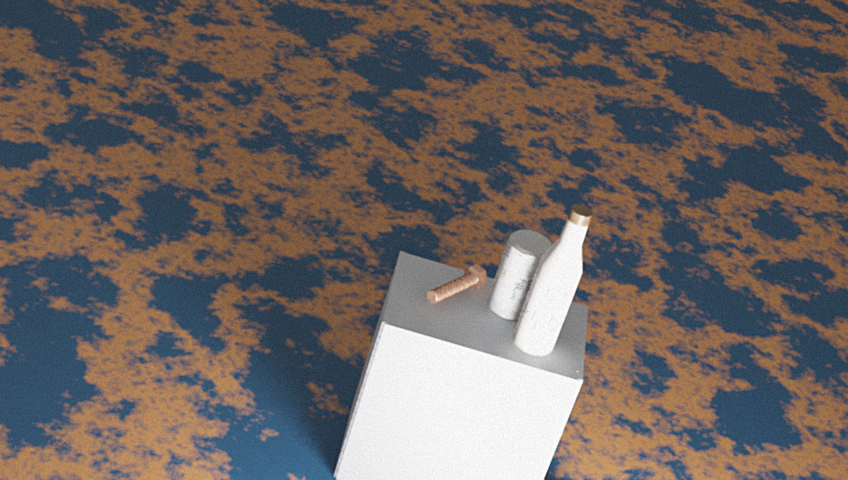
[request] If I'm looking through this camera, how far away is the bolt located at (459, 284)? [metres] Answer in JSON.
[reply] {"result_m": 2.50}
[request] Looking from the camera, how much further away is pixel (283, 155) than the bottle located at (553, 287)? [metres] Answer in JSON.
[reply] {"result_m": 0.90}
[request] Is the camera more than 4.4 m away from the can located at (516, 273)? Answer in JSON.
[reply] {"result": false}
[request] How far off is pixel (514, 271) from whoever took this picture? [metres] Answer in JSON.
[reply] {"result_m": 2.45}
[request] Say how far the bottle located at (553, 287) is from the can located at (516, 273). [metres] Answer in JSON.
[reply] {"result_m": 0.09}
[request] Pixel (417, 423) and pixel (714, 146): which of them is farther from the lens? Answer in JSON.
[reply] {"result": "pixel (714, 146)"}
